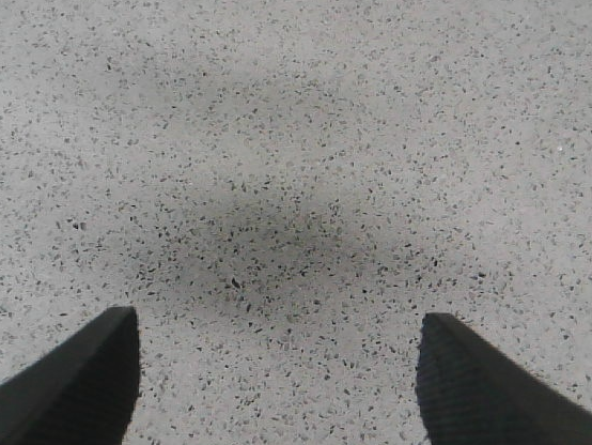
Question: Work out how far point column 143, row 94 is from the camera's viewpoint.
Answer: 0.286 m.

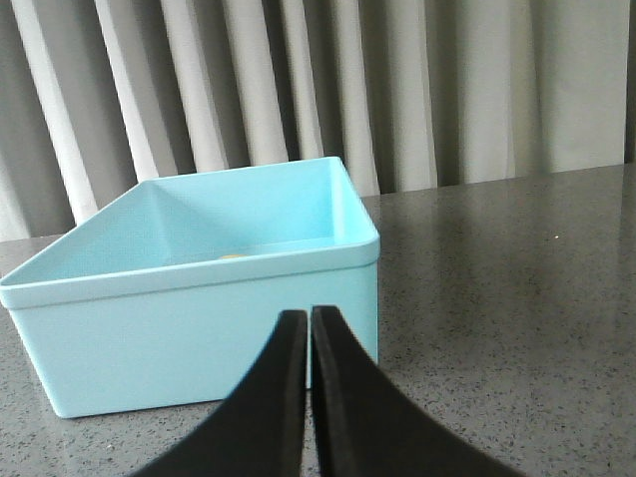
Question: Work out how far point column 544, row 33 is from the camera's viewpoint.
Answer: 0.713 m.

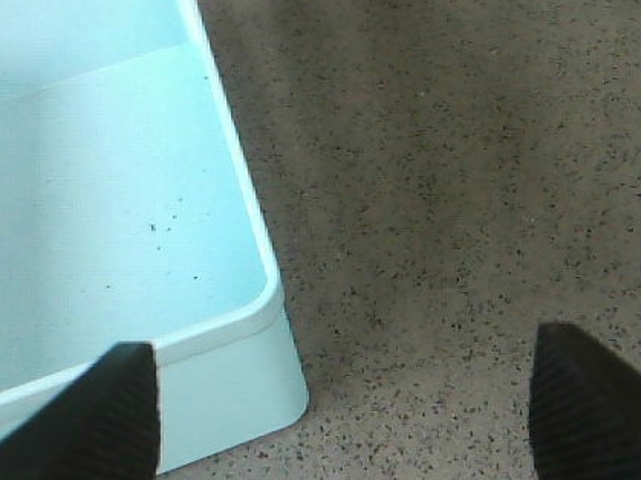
Question: Work out how far point column 54, row 19 is from the camera's viewpoint.
Answer: 0.487 m.

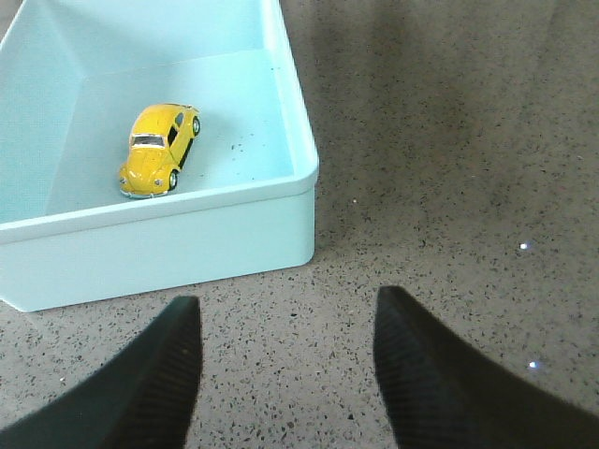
Question: Work out how far point column 577, row 314 is from the camera's viewpoint.
Answer: 0.292 m.

